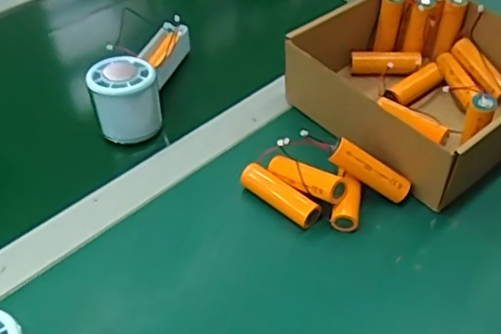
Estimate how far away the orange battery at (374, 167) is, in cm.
47.9
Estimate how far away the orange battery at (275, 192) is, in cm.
48.2
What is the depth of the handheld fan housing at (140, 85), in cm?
55.8
